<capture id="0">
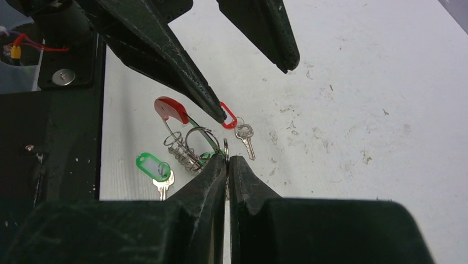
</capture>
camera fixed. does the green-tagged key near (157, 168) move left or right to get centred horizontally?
right
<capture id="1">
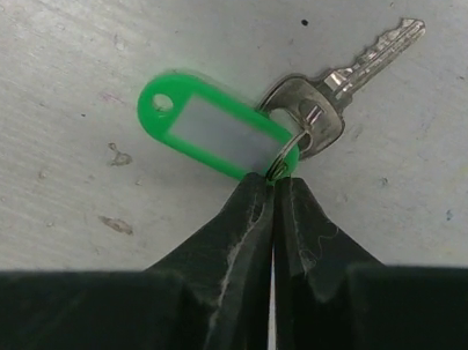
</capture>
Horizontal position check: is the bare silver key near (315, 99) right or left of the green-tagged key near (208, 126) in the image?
right
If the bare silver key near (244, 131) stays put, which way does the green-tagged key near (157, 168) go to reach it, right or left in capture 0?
right
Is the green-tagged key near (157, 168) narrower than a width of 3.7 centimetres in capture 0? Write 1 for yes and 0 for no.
1
